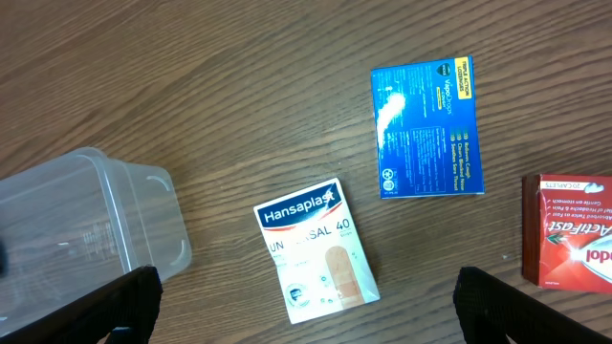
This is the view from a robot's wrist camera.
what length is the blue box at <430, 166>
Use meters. 0.111
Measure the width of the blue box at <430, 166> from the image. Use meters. 0.079
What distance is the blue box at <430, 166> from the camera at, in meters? 0.254
